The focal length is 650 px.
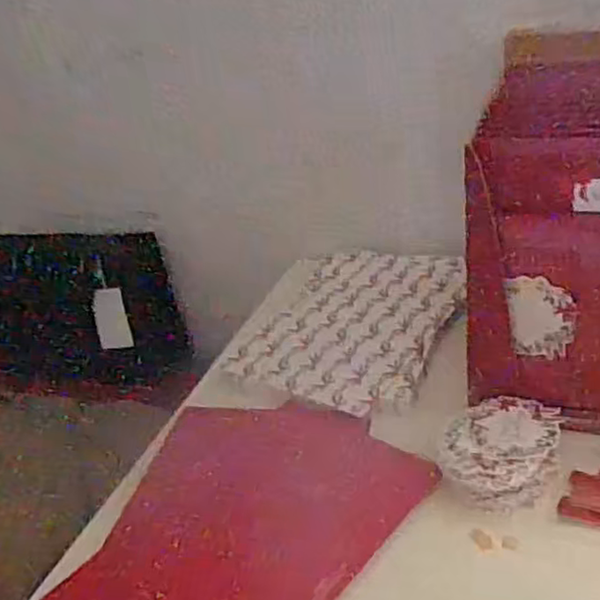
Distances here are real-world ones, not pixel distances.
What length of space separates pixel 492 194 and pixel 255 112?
38.5 centimetres

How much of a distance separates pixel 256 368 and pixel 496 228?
0.281m

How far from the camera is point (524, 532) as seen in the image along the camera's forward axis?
44.6cm

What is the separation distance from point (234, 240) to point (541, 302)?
1.367 feet

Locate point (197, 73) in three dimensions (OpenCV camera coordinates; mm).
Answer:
(-106, -239, 716)

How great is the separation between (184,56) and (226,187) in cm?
14.3

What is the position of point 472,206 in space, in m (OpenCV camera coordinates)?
(0.123, -0.066, 0.462)

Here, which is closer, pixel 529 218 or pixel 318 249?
pixel 529 218

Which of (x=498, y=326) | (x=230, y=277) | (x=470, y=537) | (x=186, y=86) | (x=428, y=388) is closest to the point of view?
(x=470, y=537)

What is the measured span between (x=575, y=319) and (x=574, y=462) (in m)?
0.113

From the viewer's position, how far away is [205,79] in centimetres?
72.2

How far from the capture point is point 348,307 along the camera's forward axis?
71.0cm

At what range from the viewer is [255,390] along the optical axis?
0.613m

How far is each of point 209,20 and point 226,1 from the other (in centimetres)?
2.7

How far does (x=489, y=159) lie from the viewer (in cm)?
44.9

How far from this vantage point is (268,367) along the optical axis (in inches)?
25.09

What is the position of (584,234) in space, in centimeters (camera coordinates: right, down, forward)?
(19.7, -4.5, 44.2)

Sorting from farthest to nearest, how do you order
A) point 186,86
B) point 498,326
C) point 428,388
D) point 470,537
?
point 186,86
point 428,388
point 498,326
point 470,537

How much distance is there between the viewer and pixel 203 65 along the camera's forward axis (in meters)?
0.718

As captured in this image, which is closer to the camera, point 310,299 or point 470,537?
point 470,537

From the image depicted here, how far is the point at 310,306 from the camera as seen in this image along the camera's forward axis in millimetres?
724

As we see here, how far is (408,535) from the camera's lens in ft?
1.489

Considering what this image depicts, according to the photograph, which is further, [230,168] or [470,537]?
[230,168]
